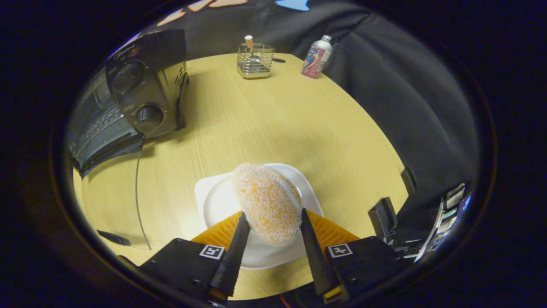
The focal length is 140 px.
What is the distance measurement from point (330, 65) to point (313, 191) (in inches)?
34.65

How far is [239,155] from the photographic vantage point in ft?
0.629

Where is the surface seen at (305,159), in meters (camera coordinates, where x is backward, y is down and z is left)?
(-0.216, 0.000, -0.044)

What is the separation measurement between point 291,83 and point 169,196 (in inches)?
15.06

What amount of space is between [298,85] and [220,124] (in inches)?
9.64

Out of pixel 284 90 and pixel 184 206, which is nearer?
pixel 184 206

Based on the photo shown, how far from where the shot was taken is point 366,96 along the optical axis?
0.543 metres

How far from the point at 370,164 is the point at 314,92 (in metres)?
0.246

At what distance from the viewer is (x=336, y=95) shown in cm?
35.5

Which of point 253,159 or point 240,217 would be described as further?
point 253,159

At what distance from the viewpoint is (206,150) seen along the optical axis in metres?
0.182

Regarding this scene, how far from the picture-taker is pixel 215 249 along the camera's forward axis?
0.063 m

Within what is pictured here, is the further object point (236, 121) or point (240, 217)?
point (236, 121)

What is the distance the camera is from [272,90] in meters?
0.280

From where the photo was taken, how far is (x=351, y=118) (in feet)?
1.026

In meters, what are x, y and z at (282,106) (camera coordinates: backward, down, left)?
(-0.261, -0.122, -0.011)

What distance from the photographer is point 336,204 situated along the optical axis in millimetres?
194
